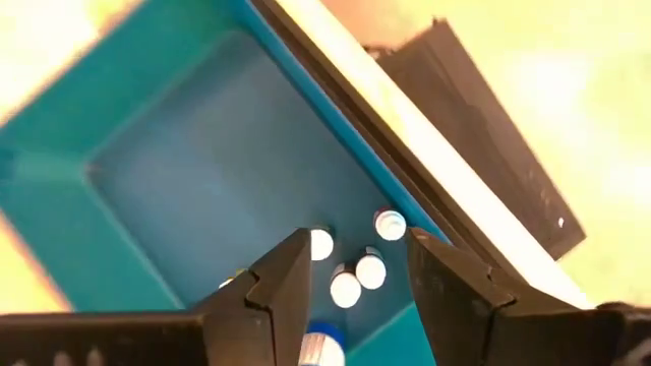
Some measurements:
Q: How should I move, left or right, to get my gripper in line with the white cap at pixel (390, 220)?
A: Right, as far as I can tell.
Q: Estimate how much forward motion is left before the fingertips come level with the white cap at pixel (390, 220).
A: It's 3.0 in.
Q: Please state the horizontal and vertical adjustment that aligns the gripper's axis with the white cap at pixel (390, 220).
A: Move 0.9 in to the right and 1.2 in down.
